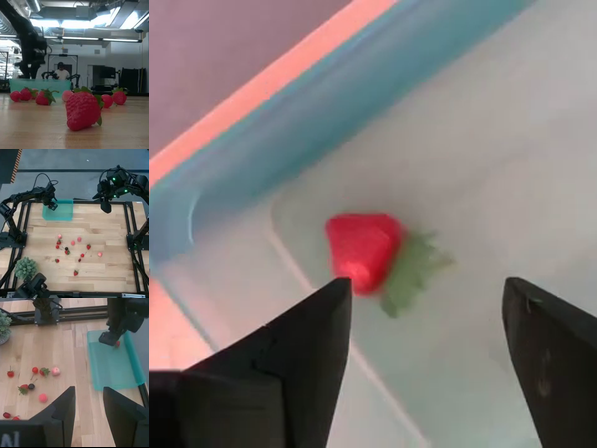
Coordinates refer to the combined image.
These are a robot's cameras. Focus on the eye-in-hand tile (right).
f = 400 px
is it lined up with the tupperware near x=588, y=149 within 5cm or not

no

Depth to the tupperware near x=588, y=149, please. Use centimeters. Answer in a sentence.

Relative to the camera, the tupperware near x=588, y=149 sits at a depth of 16.4cm.

